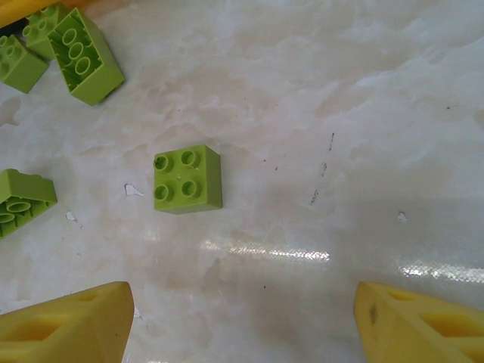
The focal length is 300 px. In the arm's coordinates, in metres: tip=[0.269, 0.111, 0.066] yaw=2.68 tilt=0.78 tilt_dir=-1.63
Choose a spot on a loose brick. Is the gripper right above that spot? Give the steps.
Loose brick: pixel (187, 180)
Spot straight below the gripper: (285, 284)
Error right in the image ≈ -0.041 m
Error up in the image ≈ 0.050 m
Image right, in the arm's axes = (cos(yaw), sin(yaw)) = (cos(2.68), sin(2.68)) = (-0.895, 0.445)
Image up, in the arm's axes = (-sin(yaw), cos(yaw)) = (-0.445, -0.895)
Move = error right × image right + error up × image up = -0.041 × (-0.895, 0.445) + 0.050 × (-0.445, -0.895) = (0.014, -0.063) m
Target = tip + move = (0.269, 0.111) + (0.014, -0.063) = (0.283, 0.048) m
Length of the move = √(0.014² + (-0.063)²) = 0.065 m
Lined up (within 0.02 m)? 0.065 ≥ 0.02, so no
